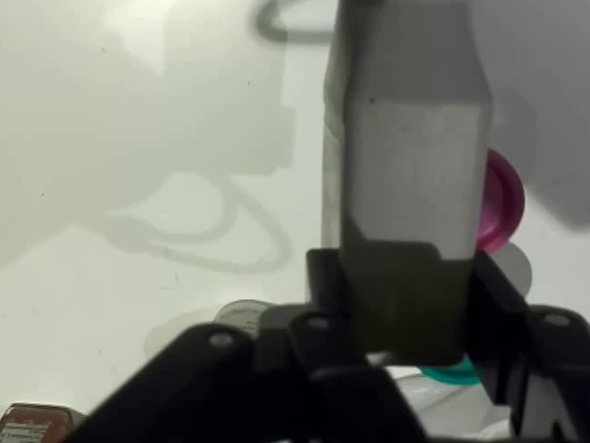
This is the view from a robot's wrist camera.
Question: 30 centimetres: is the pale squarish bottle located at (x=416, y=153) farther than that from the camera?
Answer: no

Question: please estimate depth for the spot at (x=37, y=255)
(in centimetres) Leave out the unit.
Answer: 36.6

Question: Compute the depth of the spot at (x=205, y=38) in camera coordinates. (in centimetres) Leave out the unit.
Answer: 30.2

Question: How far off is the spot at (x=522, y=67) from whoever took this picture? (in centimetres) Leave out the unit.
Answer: 29.9

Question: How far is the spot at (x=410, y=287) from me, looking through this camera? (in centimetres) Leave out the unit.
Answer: 15.2

